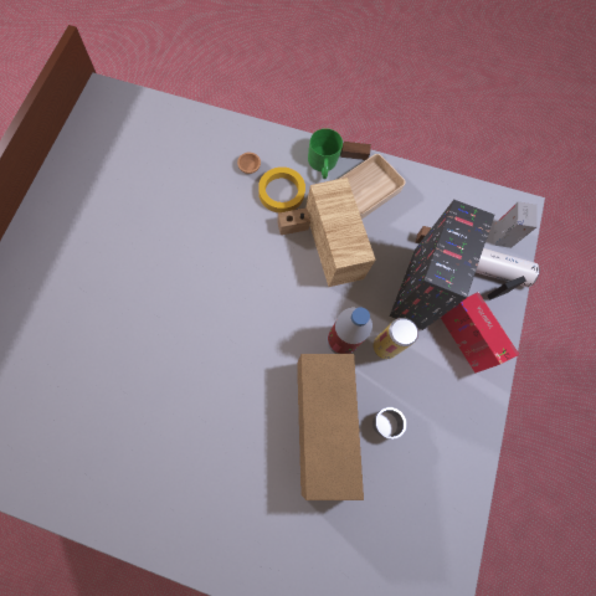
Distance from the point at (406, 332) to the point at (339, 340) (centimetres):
12.1
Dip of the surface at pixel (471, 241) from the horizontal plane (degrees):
0
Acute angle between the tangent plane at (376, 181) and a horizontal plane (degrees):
0
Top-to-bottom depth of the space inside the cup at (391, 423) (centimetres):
3.7
